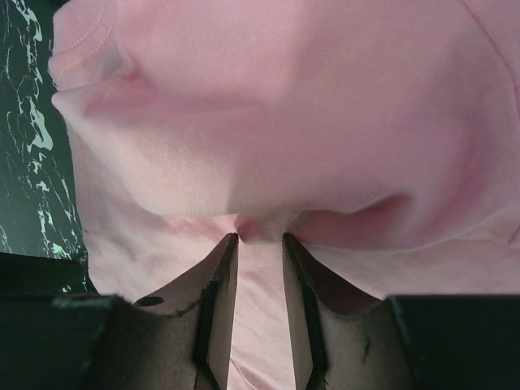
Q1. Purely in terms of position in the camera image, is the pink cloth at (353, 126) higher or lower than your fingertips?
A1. higher

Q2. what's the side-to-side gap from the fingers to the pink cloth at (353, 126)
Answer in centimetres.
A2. 3.3 centimetres to the right

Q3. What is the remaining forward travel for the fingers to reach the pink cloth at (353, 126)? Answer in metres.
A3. 0.008 metres

